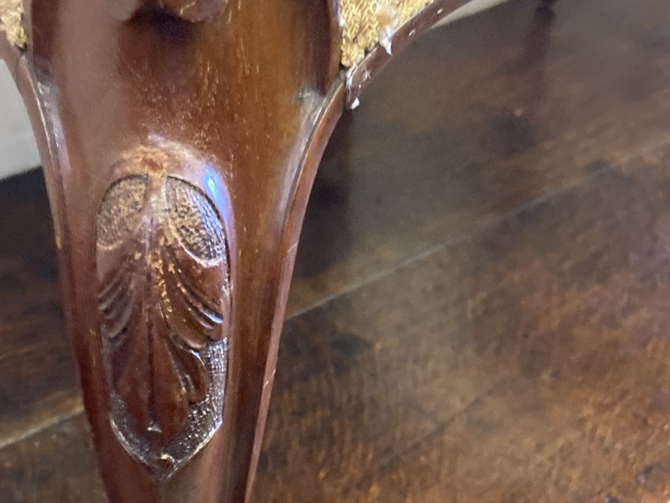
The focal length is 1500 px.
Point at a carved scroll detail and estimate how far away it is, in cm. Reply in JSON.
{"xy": [163, 310], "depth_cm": 39.5}
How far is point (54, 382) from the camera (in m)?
0.747
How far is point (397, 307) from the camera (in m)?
0.801
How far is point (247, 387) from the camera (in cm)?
42.9
